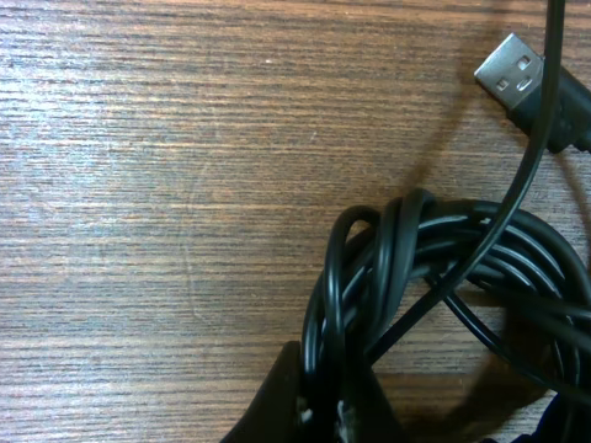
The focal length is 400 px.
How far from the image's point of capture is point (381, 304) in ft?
0.28

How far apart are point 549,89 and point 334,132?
0.05 meters

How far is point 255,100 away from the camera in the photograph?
0.320 feet

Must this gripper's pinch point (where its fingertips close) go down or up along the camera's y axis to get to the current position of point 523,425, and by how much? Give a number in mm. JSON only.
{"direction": "down", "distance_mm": 24}

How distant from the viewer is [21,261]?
0.10 m

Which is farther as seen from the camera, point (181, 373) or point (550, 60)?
point (181, 373)

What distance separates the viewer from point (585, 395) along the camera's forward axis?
8.6 cm

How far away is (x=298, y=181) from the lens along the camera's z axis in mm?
100

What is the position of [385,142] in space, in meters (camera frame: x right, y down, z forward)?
(0.023, -0.020, 0.098)

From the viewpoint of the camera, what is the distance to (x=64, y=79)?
9.8 cm

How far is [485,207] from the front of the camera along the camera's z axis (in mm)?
91

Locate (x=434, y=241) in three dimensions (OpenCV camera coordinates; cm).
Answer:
(3.2, 0.5, 9.1)

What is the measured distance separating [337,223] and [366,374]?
34mm

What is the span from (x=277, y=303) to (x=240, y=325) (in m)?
0.01

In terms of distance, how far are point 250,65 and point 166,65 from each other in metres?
0.02

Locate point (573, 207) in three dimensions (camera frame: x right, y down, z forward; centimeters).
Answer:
(7.3, -0.4, 10.0)

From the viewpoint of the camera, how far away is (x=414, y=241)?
0.272 feet

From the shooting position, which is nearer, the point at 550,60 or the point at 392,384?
the point at 550,60

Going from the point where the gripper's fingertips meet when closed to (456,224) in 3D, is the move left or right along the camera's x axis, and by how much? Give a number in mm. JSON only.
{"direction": "right", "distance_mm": 31}

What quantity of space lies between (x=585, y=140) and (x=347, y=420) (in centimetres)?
8.6

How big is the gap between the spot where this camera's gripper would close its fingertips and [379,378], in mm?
22

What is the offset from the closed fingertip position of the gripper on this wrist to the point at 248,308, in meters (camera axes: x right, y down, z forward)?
(-0.018, -0.012, 0.009)

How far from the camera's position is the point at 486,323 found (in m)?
0.10

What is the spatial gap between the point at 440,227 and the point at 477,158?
0.93 inches
